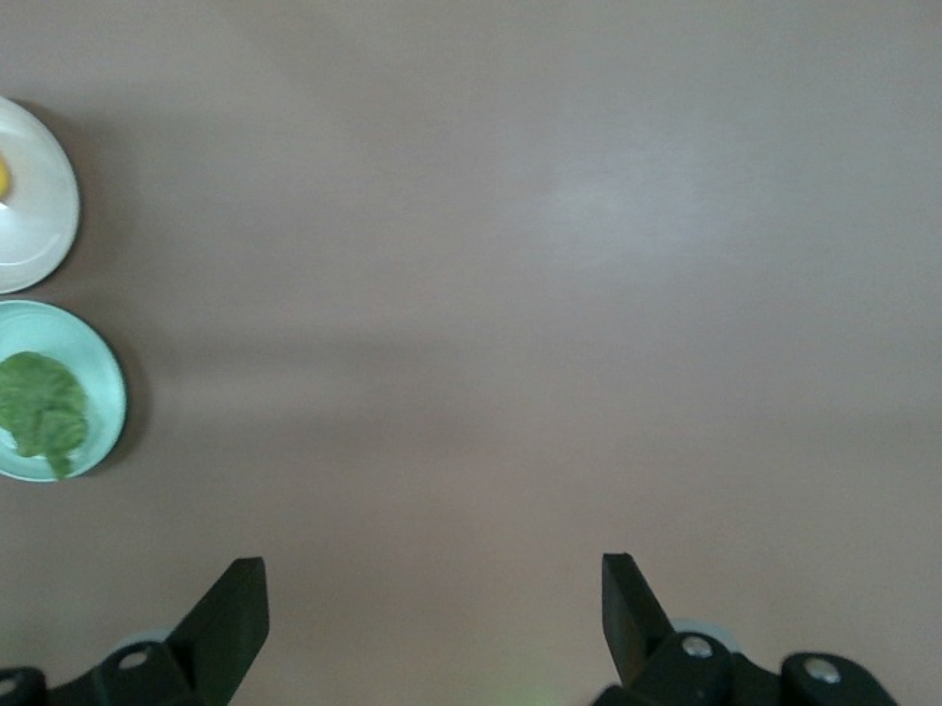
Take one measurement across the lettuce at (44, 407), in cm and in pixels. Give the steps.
Actual span ≈ 10.9 cm
Edge pixels: (44, 356), (44, 456)
Span in the image = 456 - 356 = 100 px
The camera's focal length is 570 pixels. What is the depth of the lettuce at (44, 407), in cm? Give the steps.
Distance = focal length × actual span / span in the image = 570 × 10.9 / 100 = 62.1 cm
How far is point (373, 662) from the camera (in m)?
0.667
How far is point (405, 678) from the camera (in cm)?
67.0
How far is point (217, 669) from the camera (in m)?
0.119
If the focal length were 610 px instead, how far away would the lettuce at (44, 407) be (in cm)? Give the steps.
Distance = focal length × actual span / span in the image = 610 × 10.9 / 100 = 66.5 cm
